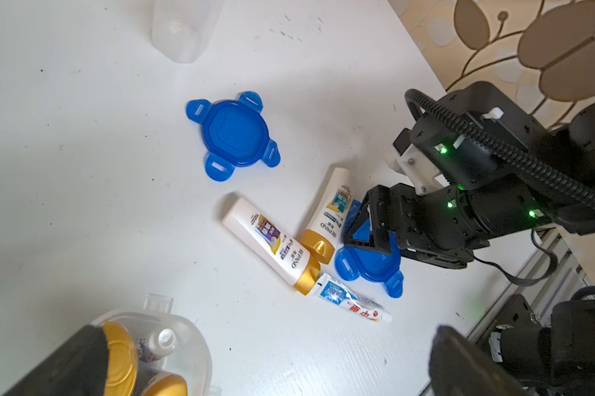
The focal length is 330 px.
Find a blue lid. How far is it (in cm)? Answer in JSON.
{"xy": [235, 135], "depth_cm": 40.3}
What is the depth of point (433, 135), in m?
0.261
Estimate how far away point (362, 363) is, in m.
0.361
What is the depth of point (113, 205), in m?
0.322
